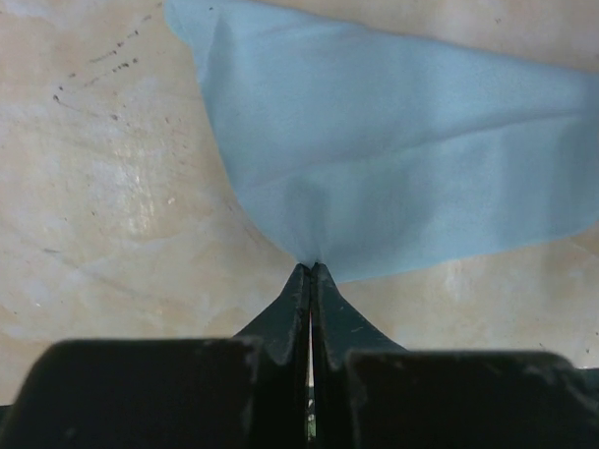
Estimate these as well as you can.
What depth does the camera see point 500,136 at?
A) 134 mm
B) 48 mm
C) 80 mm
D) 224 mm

A

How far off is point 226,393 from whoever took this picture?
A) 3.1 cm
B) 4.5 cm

A

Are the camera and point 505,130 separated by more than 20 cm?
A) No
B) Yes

A

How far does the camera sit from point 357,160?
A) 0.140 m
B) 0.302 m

A

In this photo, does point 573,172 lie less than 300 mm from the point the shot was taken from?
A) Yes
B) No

A

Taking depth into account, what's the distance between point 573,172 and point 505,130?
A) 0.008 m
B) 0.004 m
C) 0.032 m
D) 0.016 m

C

